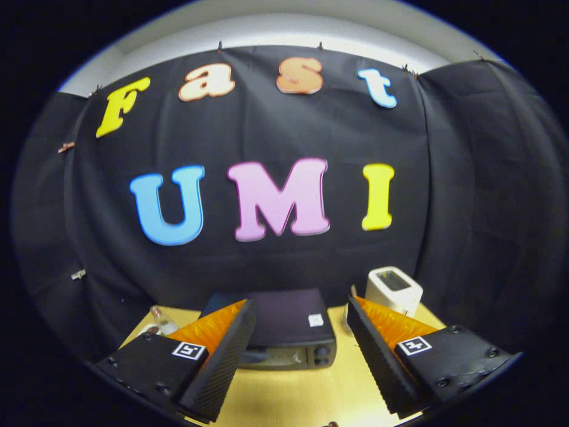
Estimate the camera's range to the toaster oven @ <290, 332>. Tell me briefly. Estimated at 0.298 m.
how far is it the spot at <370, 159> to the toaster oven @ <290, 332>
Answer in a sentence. They're about 0.664 m apart.
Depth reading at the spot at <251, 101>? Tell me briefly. Around 0.579 m.
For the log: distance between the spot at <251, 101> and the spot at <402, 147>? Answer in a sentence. It comes to 0.616 m.
